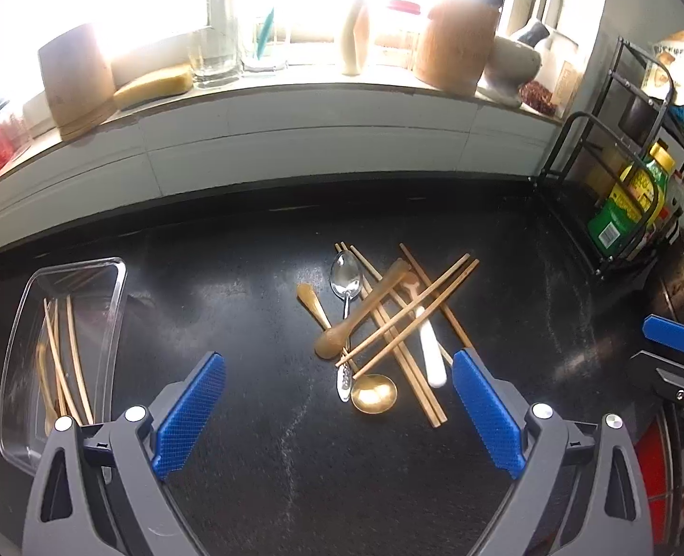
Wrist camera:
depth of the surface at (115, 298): 0.239m
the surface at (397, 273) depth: 0.333m
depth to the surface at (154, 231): 0.356m
